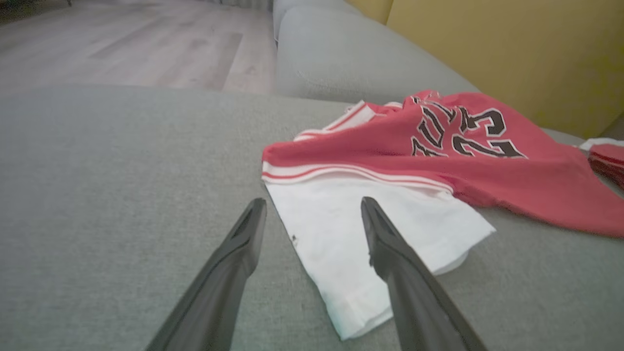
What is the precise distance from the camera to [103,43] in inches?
52.87

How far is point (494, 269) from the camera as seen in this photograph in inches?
6.48

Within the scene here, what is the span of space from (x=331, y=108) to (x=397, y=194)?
18.5 cm

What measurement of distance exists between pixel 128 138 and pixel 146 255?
13.3 cm

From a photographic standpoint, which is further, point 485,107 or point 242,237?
point 485,107

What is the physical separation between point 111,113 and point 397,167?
11.50 inches

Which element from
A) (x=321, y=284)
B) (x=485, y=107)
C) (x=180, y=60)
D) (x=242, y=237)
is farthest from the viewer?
(x=180, y=60)

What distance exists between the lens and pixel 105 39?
138.9cm

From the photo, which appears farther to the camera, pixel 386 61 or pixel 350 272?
pixel 386 61

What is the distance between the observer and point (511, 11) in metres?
0.640

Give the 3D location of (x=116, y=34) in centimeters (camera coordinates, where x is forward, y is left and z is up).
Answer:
(147.5, 126.8, 98.4)

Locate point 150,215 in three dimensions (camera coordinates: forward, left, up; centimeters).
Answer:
(15.4, 10.5, -2.0)

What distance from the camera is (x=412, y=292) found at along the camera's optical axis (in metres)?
0.065

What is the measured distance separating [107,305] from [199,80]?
129.6cm

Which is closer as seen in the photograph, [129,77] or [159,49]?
[129,77]

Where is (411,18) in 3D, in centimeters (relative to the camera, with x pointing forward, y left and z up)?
(111.4, -48.0, 80.6)

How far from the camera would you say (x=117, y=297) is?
11.8 cm

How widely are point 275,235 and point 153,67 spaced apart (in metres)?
1.467

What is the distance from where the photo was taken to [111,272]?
0.412 ft

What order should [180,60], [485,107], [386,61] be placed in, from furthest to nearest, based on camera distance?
1. [180,60]
2. [386,61]
3. [485,107]

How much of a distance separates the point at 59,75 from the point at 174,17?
1.383 metres

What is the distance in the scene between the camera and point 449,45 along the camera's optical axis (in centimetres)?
86.7

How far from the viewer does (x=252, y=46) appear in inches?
68.05
